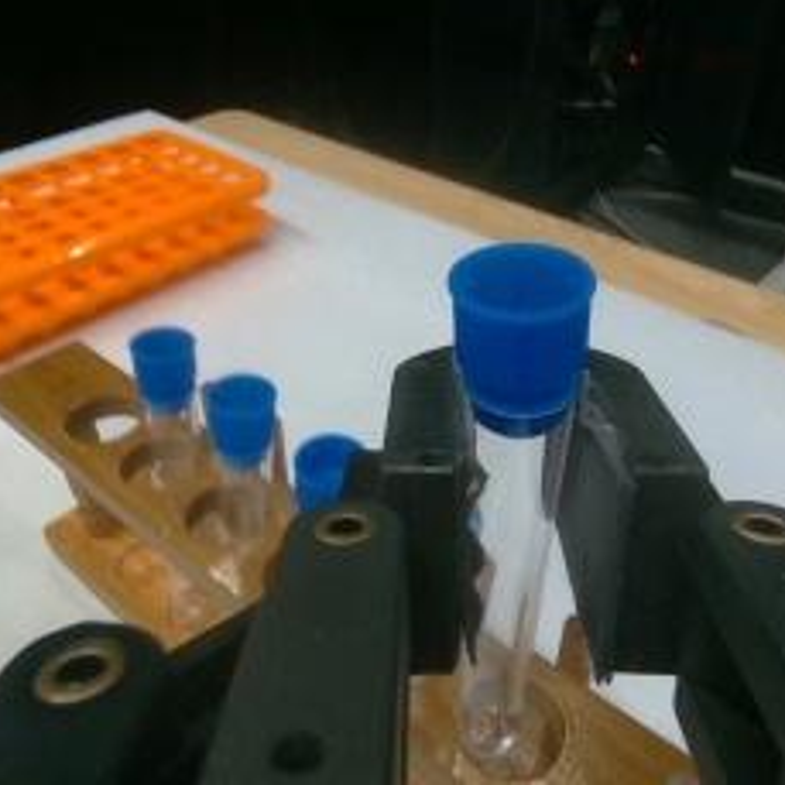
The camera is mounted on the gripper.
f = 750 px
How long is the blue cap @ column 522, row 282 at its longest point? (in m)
The maximum extent of the blue cap @ column 522, row 282 is roughly 0.019 m.
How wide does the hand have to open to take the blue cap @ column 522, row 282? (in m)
The physical width of the blue cap @ column 522, row 282 comes out to 0.012 m.
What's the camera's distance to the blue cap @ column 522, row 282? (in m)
The blue cap @ column 522, row 282 appears at a camera distance of 0.070 m.
